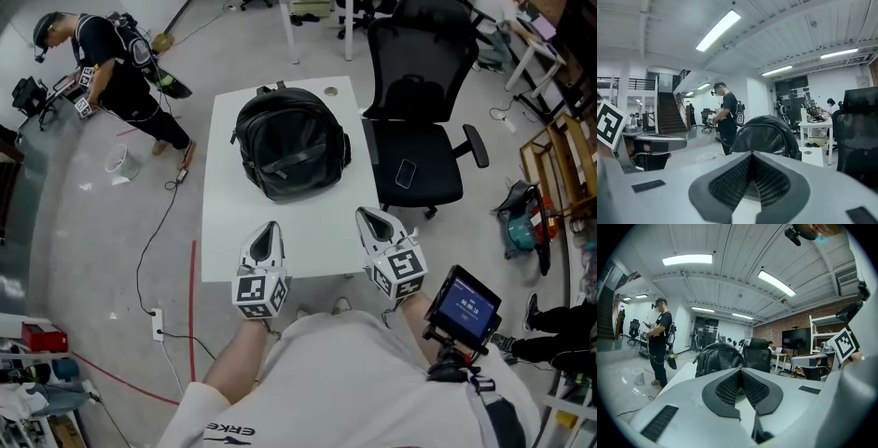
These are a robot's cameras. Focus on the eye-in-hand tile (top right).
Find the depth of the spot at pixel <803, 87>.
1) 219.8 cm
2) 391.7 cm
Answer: 2) 391.7 cm
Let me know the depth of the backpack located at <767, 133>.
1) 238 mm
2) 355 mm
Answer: 2) 355 mm
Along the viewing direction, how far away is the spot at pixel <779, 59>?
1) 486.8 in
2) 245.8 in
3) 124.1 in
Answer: 3) 124.1 in
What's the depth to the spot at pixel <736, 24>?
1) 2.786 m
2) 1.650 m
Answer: 2) 1.650 m
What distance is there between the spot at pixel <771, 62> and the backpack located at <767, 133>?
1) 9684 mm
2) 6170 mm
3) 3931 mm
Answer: 3) 3931 mm
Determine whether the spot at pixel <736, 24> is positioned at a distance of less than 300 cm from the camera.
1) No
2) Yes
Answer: 2) Yes
